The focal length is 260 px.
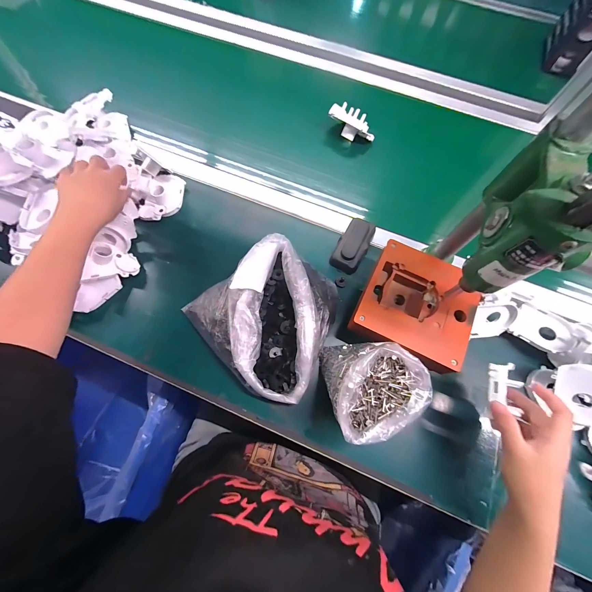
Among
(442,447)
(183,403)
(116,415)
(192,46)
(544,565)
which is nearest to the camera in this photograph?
(544,565)

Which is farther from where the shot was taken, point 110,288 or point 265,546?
point 110,288

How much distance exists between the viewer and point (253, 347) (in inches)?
14.77

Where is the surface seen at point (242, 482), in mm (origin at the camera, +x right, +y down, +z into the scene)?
(-52, 180, 255)

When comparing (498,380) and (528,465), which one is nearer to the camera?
(528,465)

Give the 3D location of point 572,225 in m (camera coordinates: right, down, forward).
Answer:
(0.197, -0.050, 0.189)

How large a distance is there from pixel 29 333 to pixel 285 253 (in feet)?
1.000

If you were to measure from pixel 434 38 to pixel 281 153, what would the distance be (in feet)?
4.392

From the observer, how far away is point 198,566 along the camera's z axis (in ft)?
0.628

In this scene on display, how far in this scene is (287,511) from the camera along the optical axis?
24.1cm

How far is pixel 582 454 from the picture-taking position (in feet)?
1.233

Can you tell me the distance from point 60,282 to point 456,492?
57.6 cm

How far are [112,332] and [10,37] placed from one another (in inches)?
56.39

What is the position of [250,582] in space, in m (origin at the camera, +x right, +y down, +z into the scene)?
(-0.033, 0.210, 0.193)

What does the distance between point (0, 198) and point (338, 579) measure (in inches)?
25.93

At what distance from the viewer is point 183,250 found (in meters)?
0.476

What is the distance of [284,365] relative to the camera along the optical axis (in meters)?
0.387

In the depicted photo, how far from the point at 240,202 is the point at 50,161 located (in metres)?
0.328

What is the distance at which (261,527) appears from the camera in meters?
0.220

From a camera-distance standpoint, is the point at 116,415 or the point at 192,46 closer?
the point at 116,415

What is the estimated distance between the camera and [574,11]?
2.077ft

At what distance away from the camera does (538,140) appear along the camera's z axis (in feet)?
0.808

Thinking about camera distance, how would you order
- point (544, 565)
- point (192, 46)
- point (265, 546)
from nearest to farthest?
point (265, 546) < point (544, 565) < point (192, 46)
